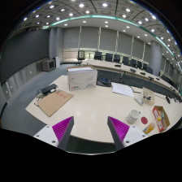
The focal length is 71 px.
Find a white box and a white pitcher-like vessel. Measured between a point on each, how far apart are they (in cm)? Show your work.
White box: pixel (82, 78), depth ~ 74.7 cm
White pitcher-like vessel: pixel (147, 97), depth ~ 65.1 cm
Offset across the image ~ 80.1 cm
Depth offset = 74.7 - 65.1 = 9.6 cm
Distance = sqrt(offset across the image**2 + depth offset**2) = sqrt(80.1**2 + 9.6**2) = 80.7 cm
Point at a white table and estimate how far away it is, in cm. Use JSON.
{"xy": [93, 105], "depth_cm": 62.8}
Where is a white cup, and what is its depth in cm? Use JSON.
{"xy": [132, 117], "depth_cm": 43.5}
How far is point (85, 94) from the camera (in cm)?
76.2
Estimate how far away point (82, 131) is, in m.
0.416
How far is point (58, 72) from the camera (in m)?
3.344
